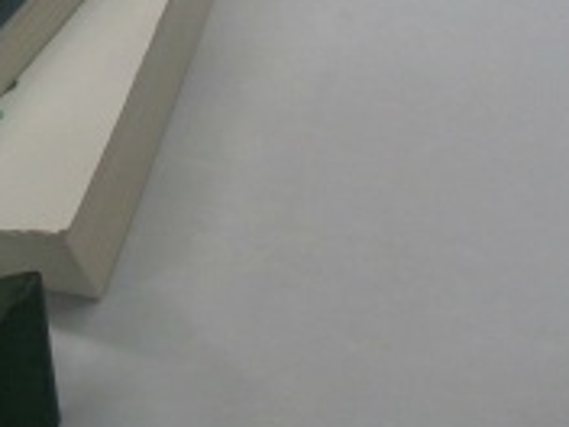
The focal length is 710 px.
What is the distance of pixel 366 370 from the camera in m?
0.099

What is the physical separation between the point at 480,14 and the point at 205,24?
0.171 ft

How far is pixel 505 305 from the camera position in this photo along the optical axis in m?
0.103

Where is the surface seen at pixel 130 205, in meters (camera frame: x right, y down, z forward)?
(-0.024, -0.001, 0.112)

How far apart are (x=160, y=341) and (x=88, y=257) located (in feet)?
0.052

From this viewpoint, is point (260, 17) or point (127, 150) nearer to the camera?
point (127, 150)

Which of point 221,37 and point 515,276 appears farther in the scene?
point 221,37

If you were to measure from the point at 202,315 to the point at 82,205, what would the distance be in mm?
24

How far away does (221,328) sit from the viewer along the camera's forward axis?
0.103 metres

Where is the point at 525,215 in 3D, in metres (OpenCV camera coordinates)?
(0.039, 0.000, 0.111)

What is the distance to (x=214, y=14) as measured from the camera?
0.137 m

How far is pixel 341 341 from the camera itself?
0.101 meters

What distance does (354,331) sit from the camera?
10.2 cm

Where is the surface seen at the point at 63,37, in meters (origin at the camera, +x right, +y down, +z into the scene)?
(-0.034, -0.027, 0.111)

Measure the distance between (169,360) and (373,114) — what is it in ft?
0.179

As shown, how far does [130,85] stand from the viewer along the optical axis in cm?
10.5

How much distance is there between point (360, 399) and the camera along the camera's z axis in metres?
0.097

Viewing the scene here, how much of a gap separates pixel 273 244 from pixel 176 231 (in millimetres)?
16

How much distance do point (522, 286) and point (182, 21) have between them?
0.234 feet

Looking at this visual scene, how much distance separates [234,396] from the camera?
9.8cm

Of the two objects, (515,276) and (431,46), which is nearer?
(515,276)
